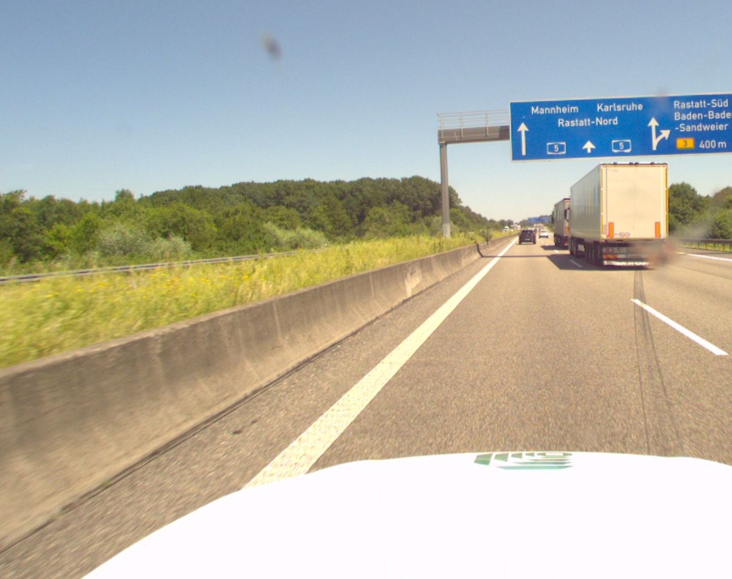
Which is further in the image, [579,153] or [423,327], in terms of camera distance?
[579,153]

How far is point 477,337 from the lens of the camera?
8.77 meters

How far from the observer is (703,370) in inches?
230

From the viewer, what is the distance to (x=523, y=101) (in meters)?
32.7

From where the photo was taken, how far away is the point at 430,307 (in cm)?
1222

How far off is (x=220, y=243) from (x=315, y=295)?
173ft

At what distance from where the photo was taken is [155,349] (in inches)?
204

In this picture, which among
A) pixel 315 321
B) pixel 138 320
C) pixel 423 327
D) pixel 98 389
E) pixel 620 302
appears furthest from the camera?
pixel 620 302

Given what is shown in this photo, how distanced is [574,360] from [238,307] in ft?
12.1

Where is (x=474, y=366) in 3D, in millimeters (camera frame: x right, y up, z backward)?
(1273, -858, -6843)

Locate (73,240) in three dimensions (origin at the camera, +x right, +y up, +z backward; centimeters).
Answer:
(-2828, 537, -7044)

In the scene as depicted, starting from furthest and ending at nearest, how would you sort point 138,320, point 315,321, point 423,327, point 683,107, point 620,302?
point 683,107
point 620,302
point 423,327
point 315,321
point 138,320

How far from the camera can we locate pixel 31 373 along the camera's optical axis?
4102 mm

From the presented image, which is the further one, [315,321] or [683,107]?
[683,107]

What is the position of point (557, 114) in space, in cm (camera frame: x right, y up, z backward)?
(1098, 980, -3225)

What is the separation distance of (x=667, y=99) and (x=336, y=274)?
28.3 m

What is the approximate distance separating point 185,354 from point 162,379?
0.37 m

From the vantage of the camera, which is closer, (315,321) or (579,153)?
(315,321)

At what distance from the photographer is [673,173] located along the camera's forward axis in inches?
757

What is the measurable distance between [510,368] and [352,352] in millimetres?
2250

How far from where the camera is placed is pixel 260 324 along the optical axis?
22.5 feet

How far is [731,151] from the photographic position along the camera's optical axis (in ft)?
97.3

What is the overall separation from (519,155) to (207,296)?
29.1m
